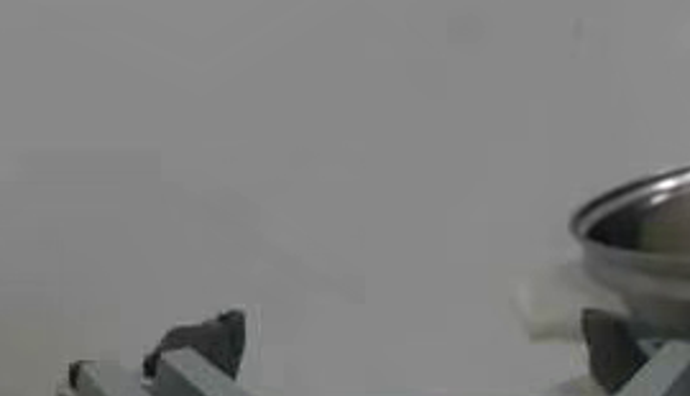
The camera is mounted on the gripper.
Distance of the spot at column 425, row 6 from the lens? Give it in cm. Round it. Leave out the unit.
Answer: 70
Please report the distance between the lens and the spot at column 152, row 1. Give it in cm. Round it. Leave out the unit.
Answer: 71
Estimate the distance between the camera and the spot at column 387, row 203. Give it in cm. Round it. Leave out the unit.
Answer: 72
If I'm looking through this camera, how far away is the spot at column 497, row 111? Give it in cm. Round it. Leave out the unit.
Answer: 70
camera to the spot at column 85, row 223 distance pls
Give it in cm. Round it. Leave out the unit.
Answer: 74
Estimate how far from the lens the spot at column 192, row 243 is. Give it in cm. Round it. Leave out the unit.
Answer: 74
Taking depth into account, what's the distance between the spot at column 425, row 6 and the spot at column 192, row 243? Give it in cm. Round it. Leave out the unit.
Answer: 29
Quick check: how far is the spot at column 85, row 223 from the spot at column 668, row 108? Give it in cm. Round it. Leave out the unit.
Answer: 51
